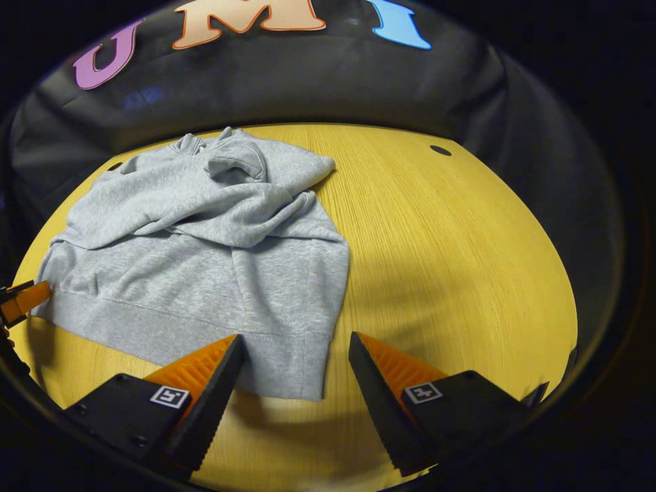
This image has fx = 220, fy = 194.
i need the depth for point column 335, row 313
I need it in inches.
Close to 5.8 in.
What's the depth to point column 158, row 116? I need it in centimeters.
36.5 cm.
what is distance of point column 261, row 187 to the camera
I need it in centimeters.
Maybe 17.6 cm.
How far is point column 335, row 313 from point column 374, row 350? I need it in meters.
0.044 m or so.
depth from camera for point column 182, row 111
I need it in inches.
The depth is 15.1 in.
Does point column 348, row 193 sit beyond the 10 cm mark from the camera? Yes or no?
Yes
